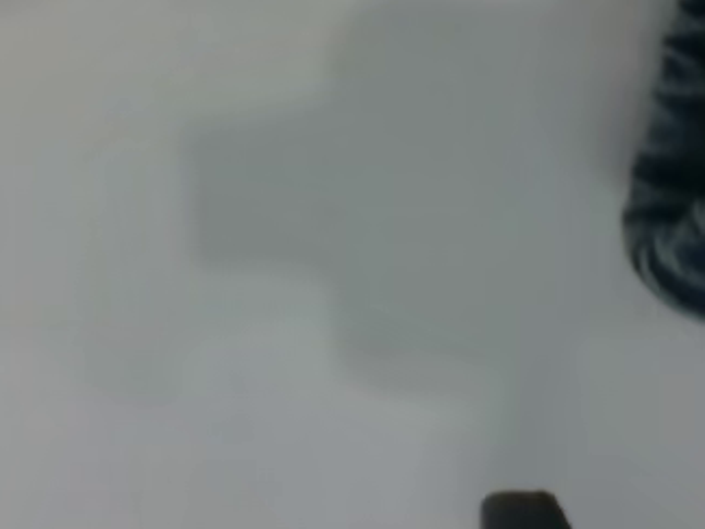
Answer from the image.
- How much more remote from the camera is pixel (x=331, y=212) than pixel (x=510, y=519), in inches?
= 2.5
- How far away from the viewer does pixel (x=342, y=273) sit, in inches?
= 7.5
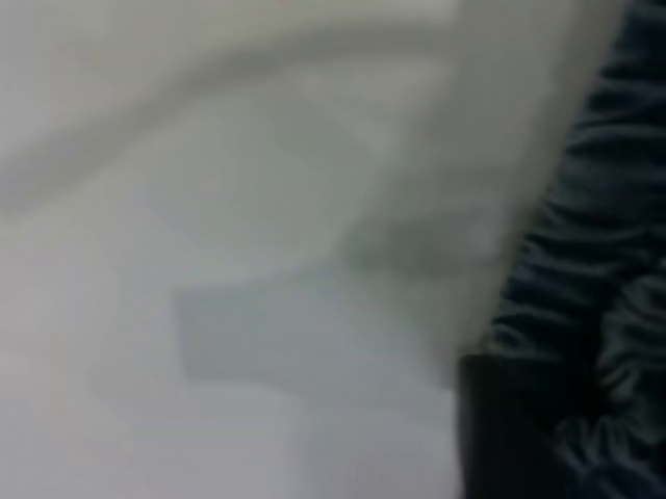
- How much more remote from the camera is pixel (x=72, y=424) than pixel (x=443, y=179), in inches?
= 0.9
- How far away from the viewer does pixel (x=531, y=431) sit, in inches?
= 3.9
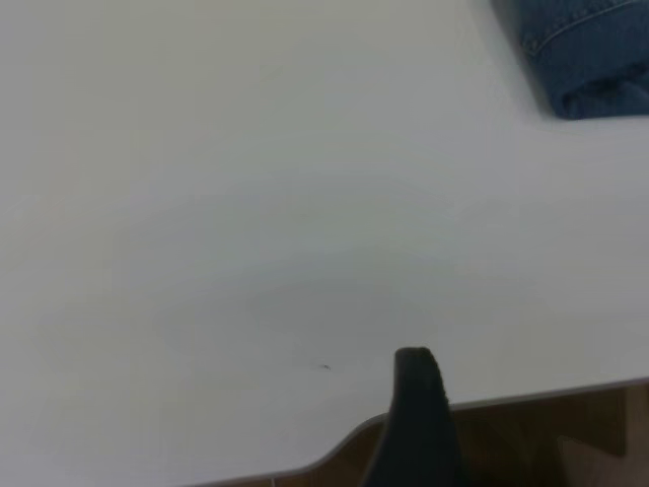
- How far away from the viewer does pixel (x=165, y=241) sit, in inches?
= 18.4
